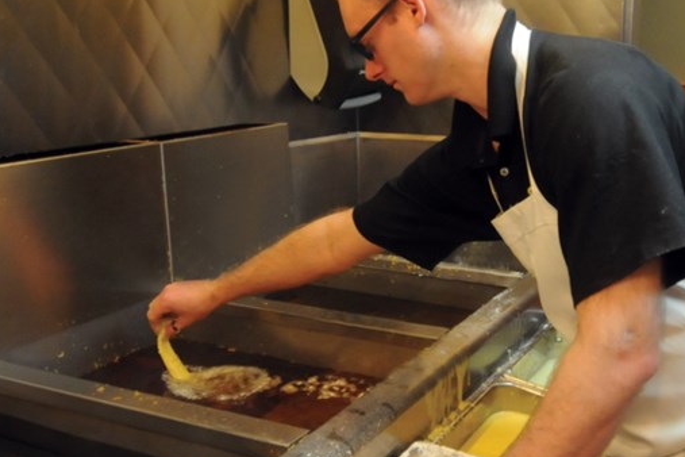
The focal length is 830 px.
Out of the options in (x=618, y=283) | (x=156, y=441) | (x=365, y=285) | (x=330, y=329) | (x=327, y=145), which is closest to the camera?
(x=618, y=283)

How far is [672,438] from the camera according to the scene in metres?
1.15

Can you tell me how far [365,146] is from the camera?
119 inches

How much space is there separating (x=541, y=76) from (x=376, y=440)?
25.4 inches

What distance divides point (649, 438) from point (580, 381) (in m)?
0.29

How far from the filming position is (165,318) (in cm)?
172

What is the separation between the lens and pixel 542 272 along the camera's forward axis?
1219 millimetres

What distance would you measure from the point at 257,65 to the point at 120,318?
0.88 m

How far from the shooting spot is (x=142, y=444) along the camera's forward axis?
1499 millimetres

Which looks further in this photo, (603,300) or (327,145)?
(327,145)

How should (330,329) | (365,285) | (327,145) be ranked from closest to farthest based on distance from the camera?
(330,329), (365,285), (327,145)

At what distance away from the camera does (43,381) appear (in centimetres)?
162

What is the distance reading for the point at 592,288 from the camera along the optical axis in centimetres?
95

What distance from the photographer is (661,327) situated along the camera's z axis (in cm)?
98

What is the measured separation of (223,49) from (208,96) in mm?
144

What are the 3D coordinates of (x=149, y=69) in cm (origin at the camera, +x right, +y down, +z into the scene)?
(-49, -40, 215)

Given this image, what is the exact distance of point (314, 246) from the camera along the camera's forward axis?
162 centimetres

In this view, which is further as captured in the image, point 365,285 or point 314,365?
point 365,285

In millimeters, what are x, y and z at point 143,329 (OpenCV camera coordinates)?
(-483, 247, 2076)

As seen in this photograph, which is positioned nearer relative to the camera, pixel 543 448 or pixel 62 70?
pixel 543 448

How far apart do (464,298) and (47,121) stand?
3.68ft

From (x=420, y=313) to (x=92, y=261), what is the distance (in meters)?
0.84

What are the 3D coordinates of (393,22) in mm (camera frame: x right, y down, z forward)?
(72, -287, 1155)
